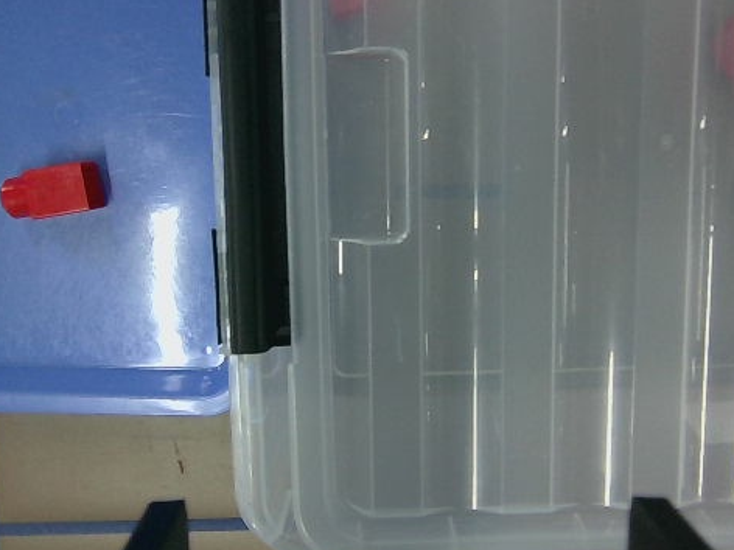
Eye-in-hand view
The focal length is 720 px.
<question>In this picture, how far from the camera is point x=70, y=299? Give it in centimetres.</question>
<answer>48.7 cm</answer>
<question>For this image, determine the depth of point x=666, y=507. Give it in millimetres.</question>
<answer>141 mm</answer>
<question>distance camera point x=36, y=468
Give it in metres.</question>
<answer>0.508 m</answer>
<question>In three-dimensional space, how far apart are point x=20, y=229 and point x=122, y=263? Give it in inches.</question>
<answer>2.8 in</answer>
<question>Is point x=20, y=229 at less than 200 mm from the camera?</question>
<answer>No</answer>
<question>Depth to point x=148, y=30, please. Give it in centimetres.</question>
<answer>45.9 cm</answer>
